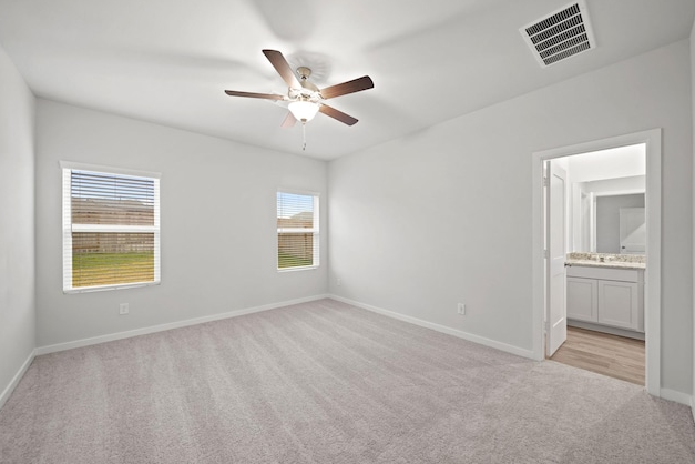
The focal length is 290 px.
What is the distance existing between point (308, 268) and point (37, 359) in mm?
3464

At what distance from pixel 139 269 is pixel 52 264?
2.54ft

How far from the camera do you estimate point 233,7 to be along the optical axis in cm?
180

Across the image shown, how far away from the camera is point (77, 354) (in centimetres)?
305

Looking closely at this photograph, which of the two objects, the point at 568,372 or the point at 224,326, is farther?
the point at 224,326

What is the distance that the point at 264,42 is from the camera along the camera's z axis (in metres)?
2.12

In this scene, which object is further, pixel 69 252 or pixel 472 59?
pixel 69 252

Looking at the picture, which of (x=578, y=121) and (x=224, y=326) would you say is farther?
(x=224, y=326)

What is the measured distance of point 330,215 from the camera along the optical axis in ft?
18.3

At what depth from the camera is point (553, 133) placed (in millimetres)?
2736

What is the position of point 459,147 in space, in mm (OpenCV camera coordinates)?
(1354, -1028, 3472)

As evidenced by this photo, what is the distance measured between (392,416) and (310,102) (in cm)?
252

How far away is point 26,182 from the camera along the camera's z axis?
108 inches

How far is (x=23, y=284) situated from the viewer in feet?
8.74

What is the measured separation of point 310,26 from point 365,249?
3384mm

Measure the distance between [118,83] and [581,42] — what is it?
3941 millimetres

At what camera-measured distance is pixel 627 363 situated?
112 inches

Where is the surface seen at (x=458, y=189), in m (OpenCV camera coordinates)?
(1.35, -0.52, 3.50)

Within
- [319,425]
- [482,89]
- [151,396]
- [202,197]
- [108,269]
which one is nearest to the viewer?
[319,425]

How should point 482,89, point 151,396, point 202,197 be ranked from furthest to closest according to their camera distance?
point 202,197 → point 482,89 → point 151,396

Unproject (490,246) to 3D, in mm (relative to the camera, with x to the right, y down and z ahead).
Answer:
(1596, 166, 3207)

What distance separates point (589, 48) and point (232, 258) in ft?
15.0

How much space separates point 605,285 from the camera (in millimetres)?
3740
